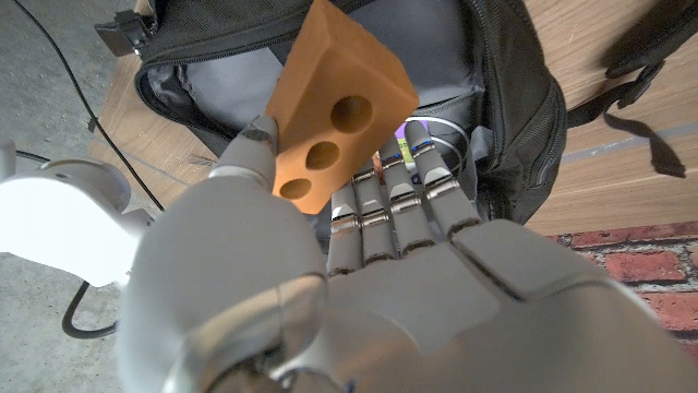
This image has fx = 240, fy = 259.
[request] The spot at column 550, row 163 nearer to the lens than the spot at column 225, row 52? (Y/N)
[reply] N
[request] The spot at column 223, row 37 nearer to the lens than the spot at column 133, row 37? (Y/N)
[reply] Y
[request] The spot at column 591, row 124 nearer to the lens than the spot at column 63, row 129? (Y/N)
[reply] Y
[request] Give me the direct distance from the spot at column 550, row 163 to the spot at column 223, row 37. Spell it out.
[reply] Two hundred eighty-five millimetres
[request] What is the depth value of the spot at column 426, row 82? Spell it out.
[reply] Two hundred twenty-one millimetres
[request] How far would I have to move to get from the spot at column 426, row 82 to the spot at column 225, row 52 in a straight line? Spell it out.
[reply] One hundred sixty-seven millimetres
